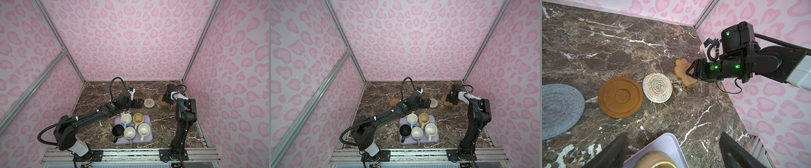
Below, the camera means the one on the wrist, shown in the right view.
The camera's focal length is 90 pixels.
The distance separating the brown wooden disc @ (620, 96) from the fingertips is 0.221m.
